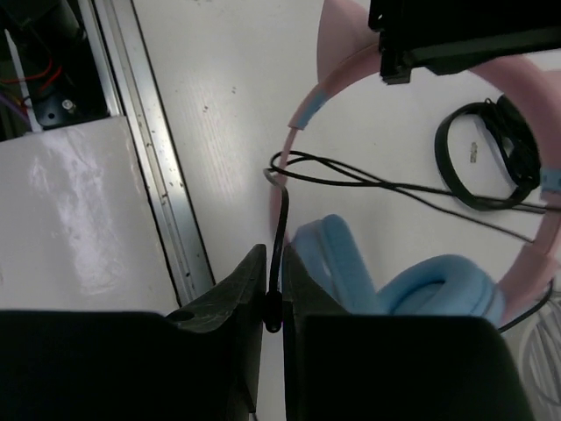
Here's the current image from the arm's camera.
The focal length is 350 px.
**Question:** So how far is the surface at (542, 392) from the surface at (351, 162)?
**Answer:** 39.6 centimeters

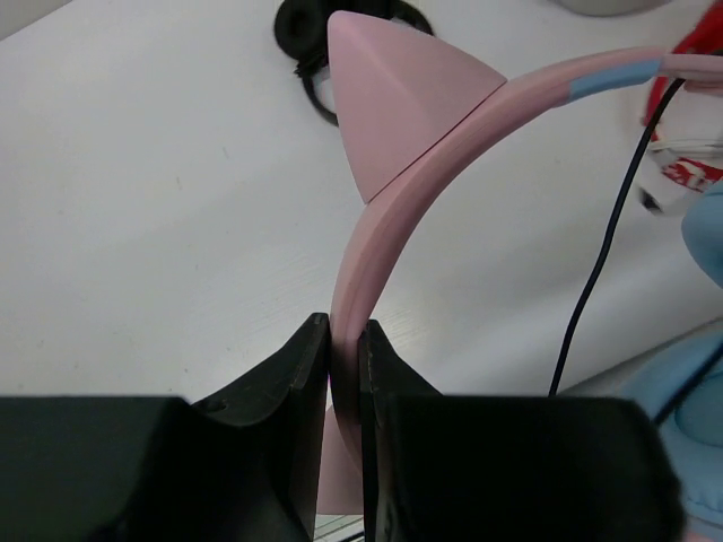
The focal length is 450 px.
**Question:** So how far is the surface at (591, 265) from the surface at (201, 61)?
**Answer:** 49.2 centimeters

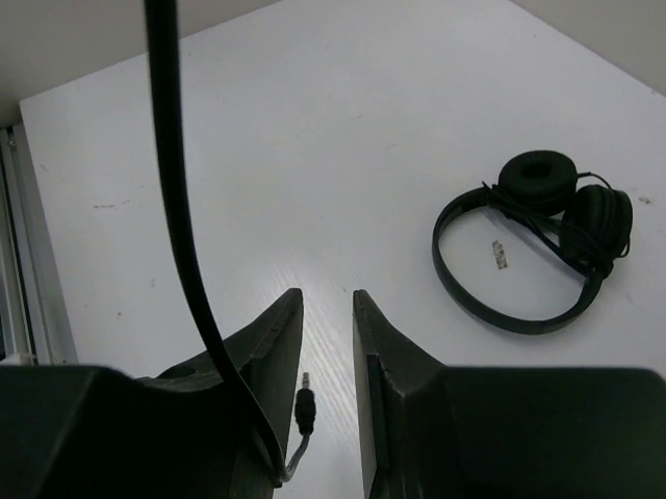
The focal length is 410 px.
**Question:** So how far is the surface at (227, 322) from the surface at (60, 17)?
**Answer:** 46.5 centimeters

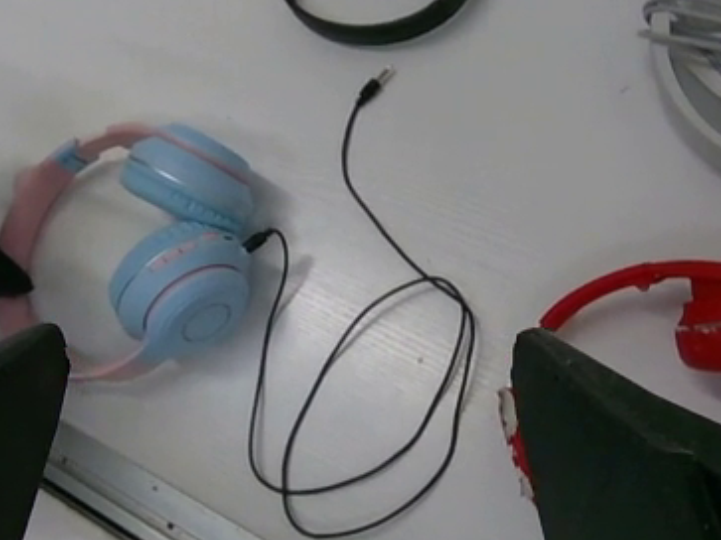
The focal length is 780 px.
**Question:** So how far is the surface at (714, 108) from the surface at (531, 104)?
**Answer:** 10.9 centimeters

